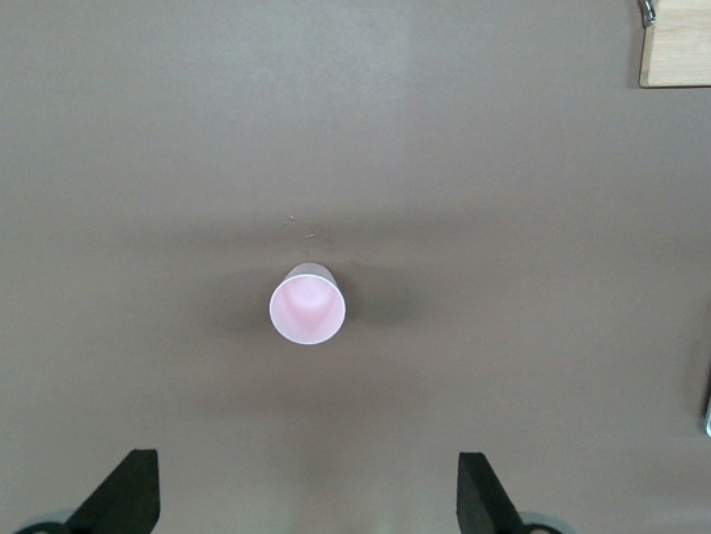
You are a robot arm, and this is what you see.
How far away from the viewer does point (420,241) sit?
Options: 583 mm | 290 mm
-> 583 mm
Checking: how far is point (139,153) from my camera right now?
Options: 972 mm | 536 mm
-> 536 mm
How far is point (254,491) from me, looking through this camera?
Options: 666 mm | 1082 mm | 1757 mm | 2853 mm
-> 666 mm
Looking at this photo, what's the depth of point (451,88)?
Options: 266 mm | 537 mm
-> 537 mm
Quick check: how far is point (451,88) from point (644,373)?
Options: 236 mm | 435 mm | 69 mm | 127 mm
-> 435 mm
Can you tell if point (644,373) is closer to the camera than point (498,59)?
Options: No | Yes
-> No
